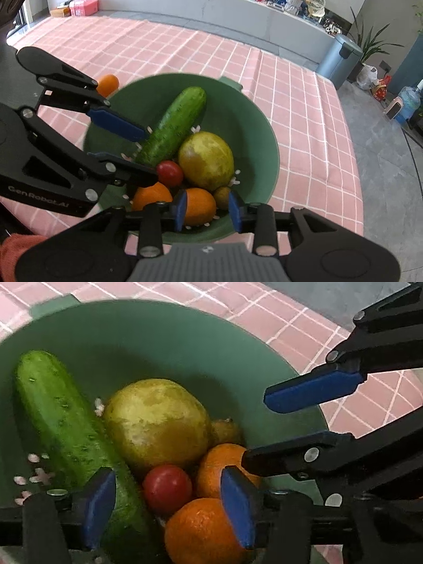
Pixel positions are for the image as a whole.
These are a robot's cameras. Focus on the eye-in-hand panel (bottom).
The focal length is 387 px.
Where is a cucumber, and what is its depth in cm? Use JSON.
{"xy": [66, 420], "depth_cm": 19.8}
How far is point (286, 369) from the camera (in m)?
0.233
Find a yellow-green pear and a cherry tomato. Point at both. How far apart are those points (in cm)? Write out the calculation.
Yellow-green pear: at (159, 420), depth: about 21.7 cm
Cherry tomato: at (166, 489), depth: about 20.3 cm
Offset across the image: about 3.6 cm
Depth offset = 21.7 - 20.3 = 1.4 cm
Distance = sqrt(offset across the image^2 + depth offset^2) = sqrt(3.6^2 + 1.4^2) = 3.9 cm
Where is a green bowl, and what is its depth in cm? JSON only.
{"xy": [114, 326], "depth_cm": 26.1}
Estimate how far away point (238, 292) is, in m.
0.438
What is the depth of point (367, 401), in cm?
34.3
